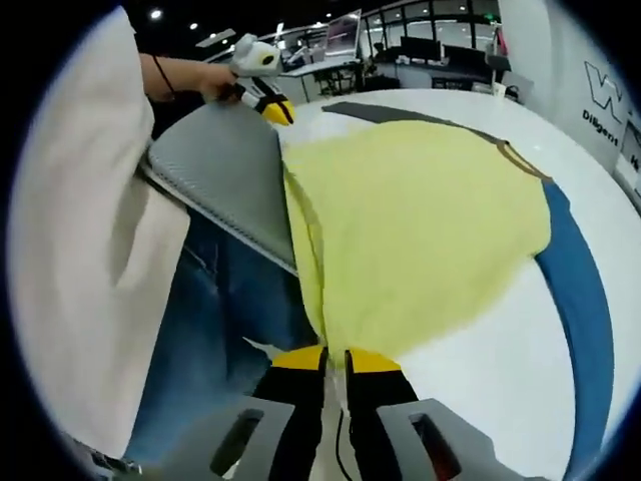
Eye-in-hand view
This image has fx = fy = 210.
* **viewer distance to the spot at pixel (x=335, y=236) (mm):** 210
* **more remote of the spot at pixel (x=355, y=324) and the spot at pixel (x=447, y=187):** spot at pixel (x=447, y=187)
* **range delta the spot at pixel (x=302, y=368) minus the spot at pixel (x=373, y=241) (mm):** -119
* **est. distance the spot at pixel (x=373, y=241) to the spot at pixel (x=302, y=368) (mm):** 143
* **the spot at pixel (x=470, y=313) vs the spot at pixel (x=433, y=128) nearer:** spot at pixel (x=470, y=313)
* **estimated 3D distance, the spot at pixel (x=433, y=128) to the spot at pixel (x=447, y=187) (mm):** 176
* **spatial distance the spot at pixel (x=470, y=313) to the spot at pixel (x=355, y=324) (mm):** 95
